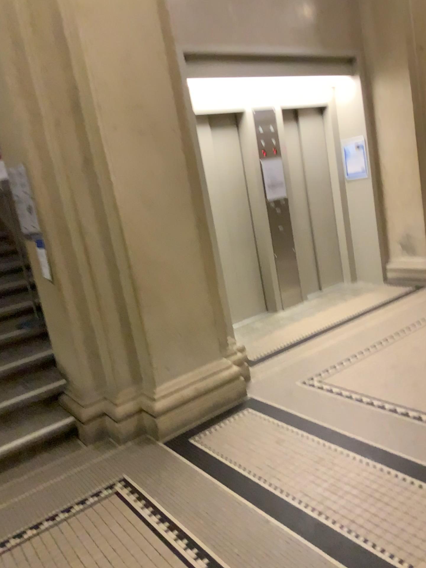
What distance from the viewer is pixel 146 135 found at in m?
2.85

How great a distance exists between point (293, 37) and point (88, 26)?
2.77 meters

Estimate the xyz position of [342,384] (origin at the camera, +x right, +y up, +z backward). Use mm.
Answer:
(878, -681, -3197)

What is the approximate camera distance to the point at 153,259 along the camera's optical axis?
116 inches

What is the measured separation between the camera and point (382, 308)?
15.1 ft

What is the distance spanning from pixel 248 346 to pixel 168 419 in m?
1.41

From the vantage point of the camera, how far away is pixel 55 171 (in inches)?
113

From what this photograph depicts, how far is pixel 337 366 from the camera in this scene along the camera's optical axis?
137 inches

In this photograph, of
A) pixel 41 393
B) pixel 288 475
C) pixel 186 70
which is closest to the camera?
pixel 288 475

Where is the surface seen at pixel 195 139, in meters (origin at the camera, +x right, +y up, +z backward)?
(-0.13, 1.05, -3.41)

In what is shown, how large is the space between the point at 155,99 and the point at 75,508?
2364 millimetres

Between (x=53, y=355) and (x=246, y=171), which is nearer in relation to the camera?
(x=53, y=355)

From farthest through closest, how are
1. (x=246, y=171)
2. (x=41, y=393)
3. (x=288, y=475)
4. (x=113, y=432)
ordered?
(x=246, y=171)
(x=41, y=393)
(x=113, y=432)
(x=288, y=475)

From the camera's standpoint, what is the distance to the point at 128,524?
2202mm

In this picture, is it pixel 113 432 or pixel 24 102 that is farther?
pixel 113 432

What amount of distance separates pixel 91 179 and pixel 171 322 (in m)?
1.02

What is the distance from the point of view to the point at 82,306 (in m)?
3.01

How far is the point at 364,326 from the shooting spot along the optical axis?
13.8 feet

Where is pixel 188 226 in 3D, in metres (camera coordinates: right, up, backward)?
(-0.16, 0.38, -3.10)

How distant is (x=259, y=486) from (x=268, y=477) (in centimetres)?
8

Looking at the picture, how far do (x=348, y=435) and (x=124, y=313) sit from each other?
152 cm

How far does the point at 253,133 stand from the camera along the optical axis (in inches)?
194

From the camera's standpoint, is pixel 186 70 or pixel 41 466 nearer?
pixel 41 466
